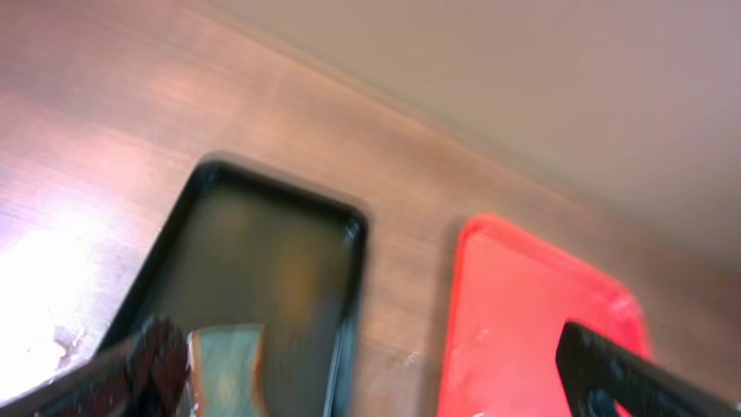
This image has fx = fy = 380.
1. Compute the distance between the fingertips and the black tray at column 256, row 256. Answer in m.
0.29 m
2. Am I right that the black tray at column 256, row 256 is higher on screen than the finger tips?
yes
